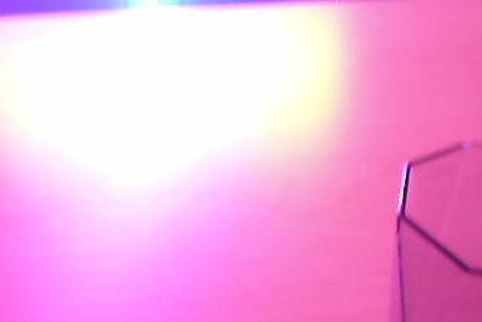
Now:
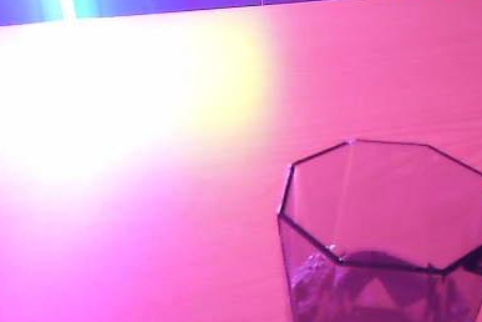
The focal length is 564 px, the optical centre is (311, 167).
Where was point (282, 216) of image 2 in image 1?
[402, 217]
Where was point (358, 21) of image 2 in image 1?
[445, 20]
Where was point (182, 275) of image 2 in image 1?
[272, 265]
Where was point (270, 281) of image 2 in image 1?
[360, 279]
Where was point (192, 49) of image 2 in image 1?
[278, 42]
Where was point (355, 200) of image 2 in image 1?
[463, 204]
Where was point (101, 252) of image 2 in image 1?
[195, 237]
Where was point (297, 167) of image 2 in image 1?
[413, 168]
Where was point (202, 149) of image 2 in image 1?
[290, 142]
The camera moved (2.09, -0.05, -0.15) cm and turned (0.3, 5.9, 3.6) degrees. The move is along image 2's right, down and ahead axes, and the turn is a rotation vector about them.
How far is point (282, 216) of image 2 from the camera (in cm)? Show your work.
In image 1: (402, 217)
Lens distortion: small
Corrected for the turn = (402, 217) rotated by (-0.3, -5.9, -3.6) degrees = (346, 215)
Disparity in x = 346 - 282 = 64 px
Pixels from centre = 346 - 311 = 35 px
Depth = (focal length × move right - pixels from centre × move ahead) / disparity = (564 × 2.09 - 35 × (-0.15)) / 64 = (1178.76 - (-5.25)) / 64 = 1184.01 / 64 = 18.5 cm
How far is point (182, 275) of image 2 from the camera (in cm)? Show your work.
In image 1: (272, 265)
Lens distortion: small
Corrected for the turn = (272, 265) rotated by (-0.3, -5.9, -3.6) degrees = (219, 273)
Disparity in x = 219 - 182 = 37 px
Pixels from centre = 219 - 311 = -92 px
Depth = (focal length × move right - pixels from centre × move ahead) / disparity = (564 × 2.09 - (-92) × (-0.15)) / 37 = (1178.76 - 13.8) / 37 = 1164.96 / 37 = 31.5 cm
